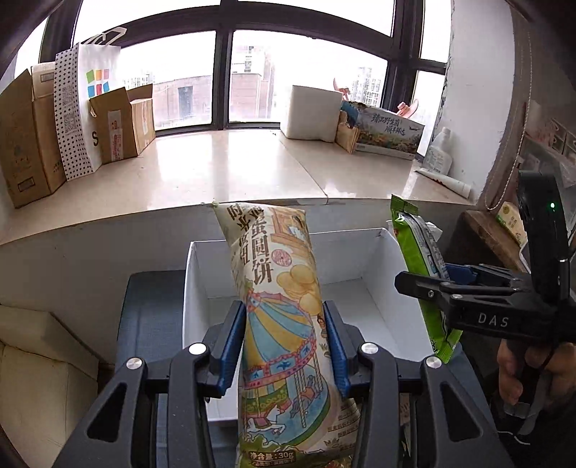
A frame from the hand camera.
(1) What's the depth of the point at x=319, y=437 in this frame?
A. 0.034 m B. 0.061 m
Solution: B. 0.061 m
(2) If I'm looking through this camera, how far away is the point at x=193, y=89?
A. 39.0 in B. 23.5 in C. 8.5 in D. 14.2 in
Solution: B. 23.5 in
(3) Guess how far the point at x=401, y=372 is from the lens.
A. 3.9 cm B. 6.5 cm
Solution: B. 6.5 cm
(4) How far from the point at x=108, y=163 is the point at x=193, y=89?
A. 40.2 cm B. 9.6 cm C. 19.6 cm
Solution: A. 40.2 cm
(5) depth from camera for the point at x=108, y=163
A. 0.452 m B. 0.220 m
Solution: A. 0.452 m
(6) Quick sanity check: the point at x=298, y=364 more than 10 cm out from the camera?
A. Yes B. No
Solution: B. No
